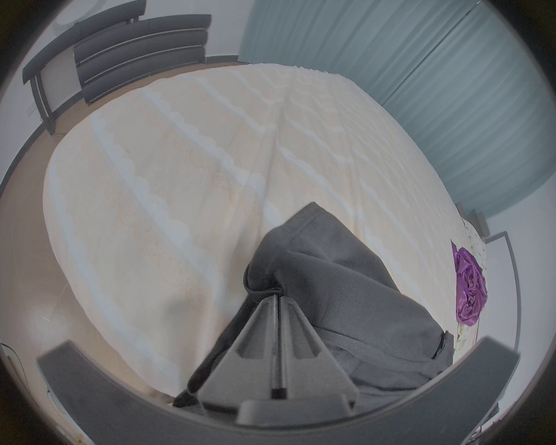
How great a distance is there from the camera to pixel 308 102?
259 millimetres

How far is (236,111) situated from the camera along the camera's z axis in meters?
0.170

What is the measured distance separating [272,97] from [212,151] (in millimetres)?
177

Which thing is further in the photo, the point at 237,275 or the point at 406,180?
the point at 406,180

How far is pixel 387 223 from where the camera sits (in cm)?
20.0

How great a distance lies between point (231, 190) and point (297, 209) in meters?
0.064

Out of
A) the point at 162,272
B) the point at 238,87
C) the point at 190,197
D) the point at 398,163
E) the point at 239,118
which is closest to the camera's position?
the point at 162,272

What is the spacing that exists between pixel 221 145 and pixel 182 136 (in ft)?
0.142

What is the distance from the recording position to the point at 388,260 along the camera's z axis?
174mm

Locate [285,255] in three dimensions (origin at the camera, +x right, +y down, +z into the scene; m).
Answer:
(0.006, 0.024, 0.109)

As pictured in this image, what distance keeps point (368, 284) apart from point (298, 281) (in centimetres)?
7.1

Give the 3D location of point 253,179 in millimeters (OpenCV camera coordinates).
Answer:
(-23, -41, 138)

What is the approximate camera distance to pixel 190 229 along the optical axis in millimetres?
103

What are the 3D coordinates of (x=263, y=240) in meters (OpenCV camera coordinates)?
(-0.010, 0.013, 0.111)

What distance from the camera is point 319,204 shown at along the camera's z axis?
15.7cm

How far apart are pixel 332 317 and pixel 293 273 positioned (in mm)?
50

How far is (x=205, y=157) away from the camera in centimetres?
12.9

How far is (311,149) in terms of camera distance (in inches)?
7.58

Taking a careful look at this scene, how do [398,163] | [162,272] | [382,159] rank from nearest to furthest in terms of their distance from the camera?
[162,272]
[382,159]
[398,163]

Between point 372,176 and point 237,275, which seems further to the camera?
point 372,176

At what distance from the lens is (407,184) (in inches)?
11.79

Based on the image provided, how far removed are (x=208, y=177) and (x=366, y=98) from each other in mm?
1002

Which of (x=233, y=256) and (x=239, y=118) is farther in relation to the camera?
(x=239, y=118)
